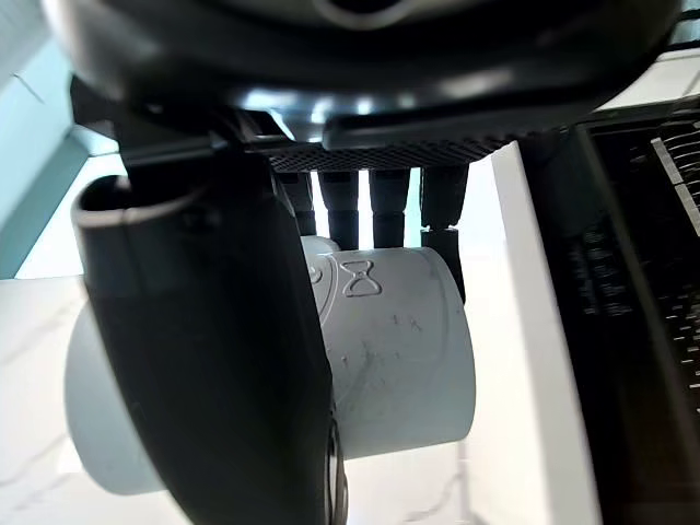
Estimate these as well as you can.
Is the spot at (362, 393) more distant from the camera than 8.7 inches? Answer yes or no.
No
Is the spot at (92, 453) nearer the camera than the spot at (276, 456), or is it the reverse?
spot at (276, 456)
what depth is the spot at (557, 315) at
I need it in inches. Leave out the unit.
15.4
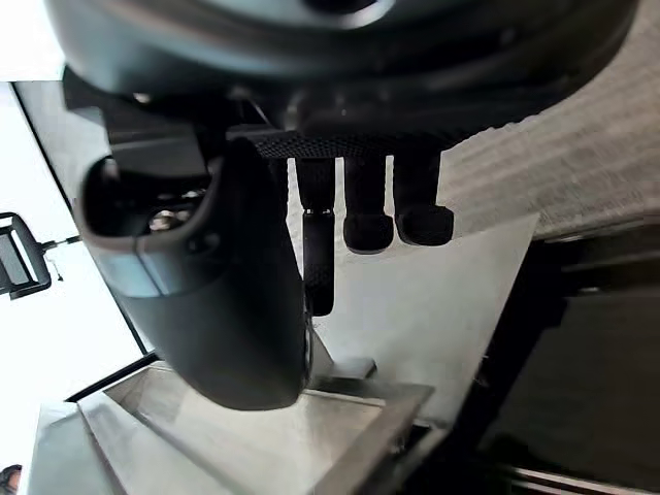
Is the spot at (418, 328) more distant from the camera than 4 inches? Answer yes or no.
Yes
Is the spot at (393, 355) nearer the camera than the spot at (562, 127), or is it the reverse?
spot at (393, 355)
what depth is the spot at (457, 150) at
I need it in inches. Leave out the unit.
23.8
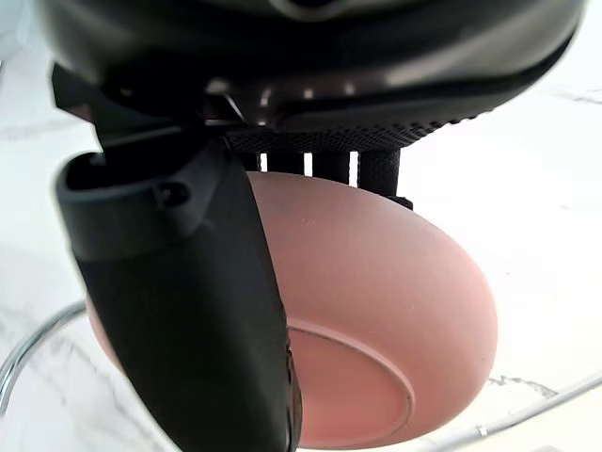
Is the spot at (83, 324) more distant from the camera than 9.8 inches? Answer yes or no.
Yes
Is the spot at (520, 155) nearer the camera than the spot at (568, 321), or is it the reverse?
spot at (568, 321)
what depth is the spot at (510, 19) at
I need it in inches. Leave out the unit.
1.6
